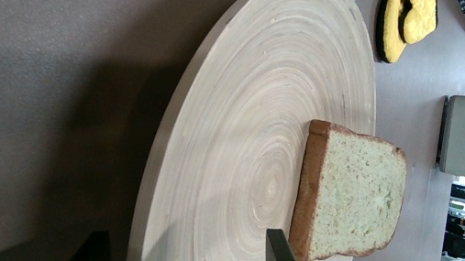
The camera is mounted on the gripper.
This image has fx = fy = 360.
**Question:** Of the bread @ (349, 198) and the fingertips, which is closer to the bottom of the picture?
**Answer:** the fingertips

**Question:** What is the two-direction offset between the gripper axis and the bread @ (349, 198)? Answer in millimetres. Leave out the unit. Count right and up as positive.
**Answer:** [129, -26]

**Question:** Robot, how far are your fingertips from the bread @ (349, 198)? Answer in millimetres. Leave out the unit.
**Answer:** 191

